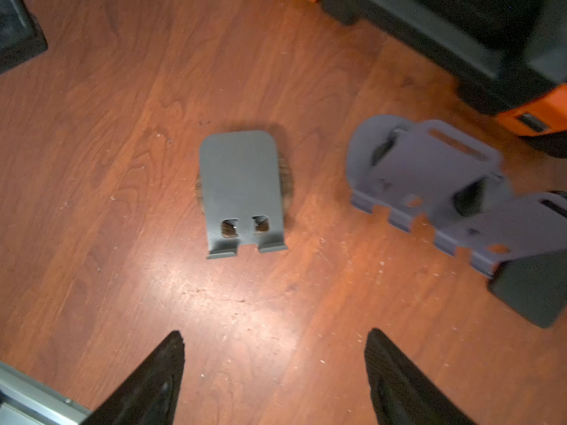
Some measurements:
The spot at pixel (217, 339) and the folded grey metal phone stand near (241, 184) differ in depth, and the closer of them is the folded grey metal phone stand near (241, 184).
From where the picture was taken, the spot at pixel (198, 215) is about 23.4 cm away.
Seen from the camera, the spot at pixel (385, 324) lies at a depth of 24.8 cm.
Relative to the camera, the spot at pixel (92, 367) sits at a depth of 23.8 cm.
The spot at pixel (35, 194) is at a depth of 22.5 cm.
